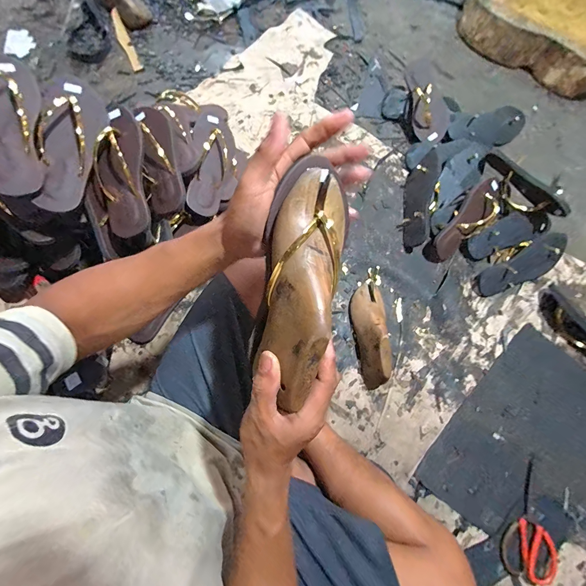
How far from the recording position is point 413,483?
0.605m

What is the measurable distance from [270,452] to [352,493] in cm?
26.8

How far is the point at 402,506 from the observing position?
435mm

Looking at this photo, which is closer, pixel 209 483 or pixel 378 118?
pixel 209 483

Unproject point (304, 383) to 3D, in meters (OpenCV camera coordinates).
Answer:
(0.010, 0.082, 0.272)

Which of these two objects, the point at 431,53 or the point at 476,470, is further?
the point at 431,53

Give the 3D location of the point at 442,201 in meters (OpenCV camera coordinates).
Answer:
(0.385, -0.234, 0.766)

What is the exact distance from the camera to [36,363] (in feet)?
0.836

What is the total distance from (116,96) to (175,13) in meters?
0.362

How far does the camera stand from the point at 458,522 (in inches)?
23.07

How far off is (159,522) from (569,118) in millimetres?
1341

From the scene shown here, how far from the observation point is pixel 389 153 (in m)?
0.836

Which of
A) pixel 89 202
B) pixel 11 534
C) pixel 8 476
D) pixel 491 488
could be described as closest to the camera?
pixel 11 534

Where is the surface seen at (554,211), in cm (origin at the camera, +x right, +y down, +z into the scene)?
(63.0, -19.5, 71.9)

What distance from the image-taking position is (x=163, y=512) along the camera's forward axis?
0.275m

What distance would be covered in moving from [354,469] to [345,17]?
129.6 centimetres

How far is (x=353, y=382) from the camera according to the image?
2.187 feet

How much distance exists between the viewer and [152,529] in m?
0.245

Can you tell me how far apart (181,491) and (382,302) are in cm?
53.0

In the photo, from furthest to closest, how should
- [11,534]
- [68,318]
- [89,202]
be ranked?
1. [89,202]
2. [68,318]
3. [11,534]

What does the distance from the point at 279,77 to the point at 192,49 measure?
28.5 cm

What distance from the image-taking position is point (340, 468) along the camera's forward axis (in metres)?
0.489

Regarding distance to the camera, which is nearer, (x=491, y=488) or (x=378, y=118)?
(x=491, y=488)
